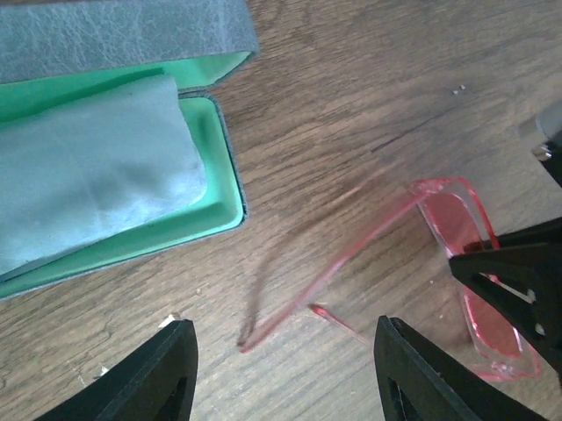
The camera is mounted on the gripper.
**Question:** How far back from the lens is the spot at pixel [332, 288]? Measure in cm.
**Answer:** roughly 21.0 centimetres

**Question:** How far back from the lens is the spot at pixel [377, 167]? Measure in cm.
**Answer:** roughly 21.7 centimetres

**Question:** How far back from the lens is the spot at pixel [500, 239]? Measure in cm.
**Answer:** roughly 19.9 centimetres

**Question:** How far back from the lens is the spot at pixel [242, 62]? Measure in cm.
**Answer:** roughly 12.1 centimetres

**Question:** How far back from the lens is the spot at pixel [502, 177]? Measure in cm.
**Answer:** roughly 26.0 centimetres

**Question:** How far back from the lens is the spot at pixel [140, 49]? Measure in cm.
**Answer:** roughly 8.9 centimetres

